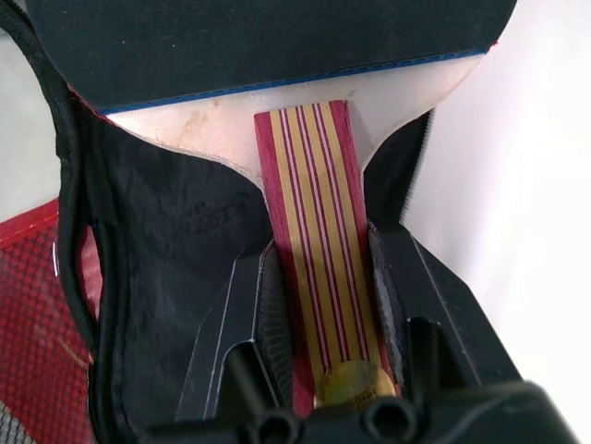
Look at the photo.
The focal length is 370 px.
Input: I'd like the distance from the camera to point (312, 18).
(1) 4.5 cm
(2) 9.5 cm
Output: 2
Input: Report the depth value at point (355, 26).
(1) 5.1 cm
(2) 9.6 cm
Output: 2
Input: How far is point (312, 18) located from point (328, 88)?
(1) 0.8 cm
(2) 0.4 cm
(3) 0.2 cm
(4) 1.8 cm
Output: 4
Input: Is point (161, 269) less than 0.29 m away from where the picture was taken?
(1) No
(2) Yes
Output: 2
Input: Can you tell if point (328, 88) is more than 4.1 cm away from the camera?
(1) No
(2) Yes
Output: 2
